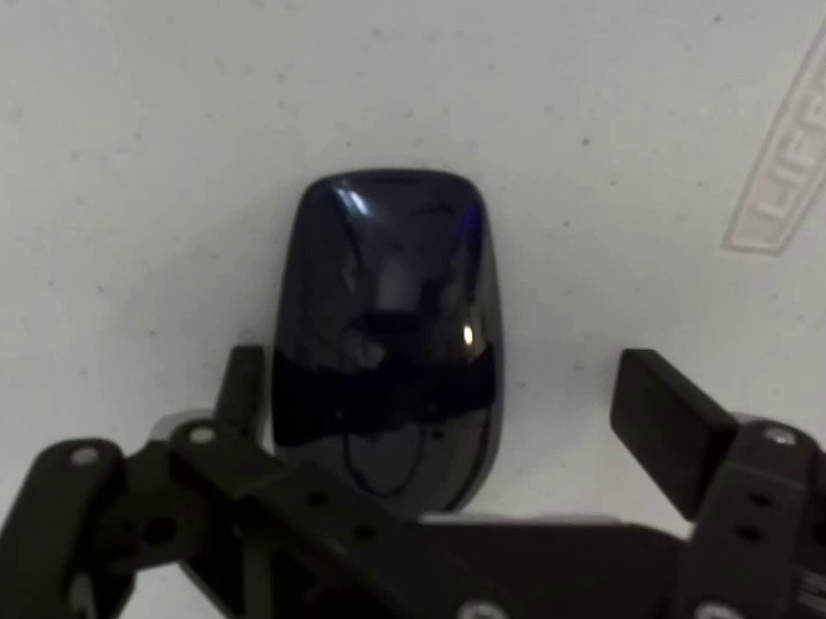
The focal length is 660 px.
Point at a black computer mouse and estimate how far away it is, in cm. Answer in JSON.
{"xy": [386, 277], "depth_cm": 13.5}
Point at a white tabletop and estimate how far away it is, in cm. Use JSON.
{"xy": [104, 152], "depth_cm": 13.9}
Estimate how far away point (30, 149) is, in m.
0.138
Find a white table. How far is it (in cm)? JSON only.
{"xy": [13, 197], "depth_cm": 14.1}
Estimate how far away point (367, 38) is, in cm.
13.4
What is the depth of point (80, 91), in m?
0.135
